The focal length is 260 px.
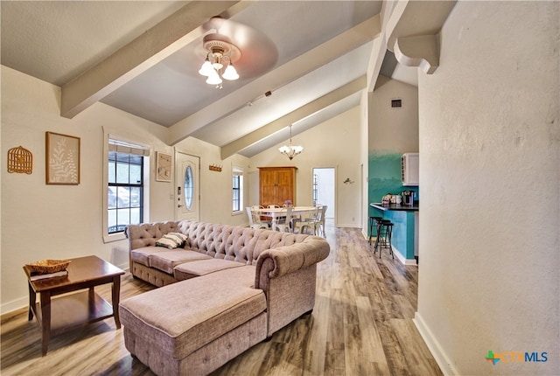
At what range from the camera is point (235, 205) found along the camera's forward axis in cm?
812

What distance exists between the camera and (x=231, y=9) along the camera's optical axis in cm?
241

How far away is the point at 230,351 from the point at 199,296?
0.41 m

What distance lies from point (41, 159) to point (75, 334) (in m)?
1.87

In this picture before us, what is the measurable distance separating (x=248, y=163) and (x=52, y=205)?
629cm

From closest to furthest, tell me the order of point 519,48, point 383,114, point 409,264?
point 519,48, point 409,264, point 383,114

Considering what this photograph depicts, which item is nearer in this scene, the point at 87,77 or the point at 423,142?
the point at 423,142

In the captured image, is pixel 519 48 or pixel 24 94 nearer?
pixel 519 48

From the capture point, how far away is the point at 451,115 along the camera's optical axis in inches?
63.9

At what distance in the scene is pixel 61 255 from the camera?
3021 millimetres

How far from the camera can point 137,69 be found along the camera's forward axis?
274cm

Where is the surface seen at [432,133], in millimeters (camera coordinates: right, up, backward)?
(1165, 417, -1973)

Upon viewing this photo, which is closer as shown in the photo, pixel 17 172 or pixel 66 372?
pixel 66 372

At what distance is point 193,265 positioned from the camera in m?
2.69

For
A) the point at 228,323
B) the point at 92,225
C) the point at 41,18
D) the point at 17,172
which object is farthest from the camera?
the point at 92,225

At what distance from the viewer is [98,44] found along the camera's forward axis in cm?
257

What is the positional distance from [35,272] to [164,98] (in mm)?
2697

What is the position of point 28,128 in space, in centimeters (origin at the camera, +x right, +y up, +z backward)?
(-261, 61, -268)

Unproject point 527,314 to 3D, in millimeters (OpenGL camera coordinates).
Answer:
(941, -481, -984)

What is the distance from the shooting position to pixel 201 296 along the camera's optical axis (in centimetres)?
179

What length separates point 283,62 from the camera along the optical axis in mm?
4039

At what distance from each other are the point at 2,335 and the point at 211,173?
458 centimetres

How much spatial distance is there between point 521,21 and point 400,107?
5425mm
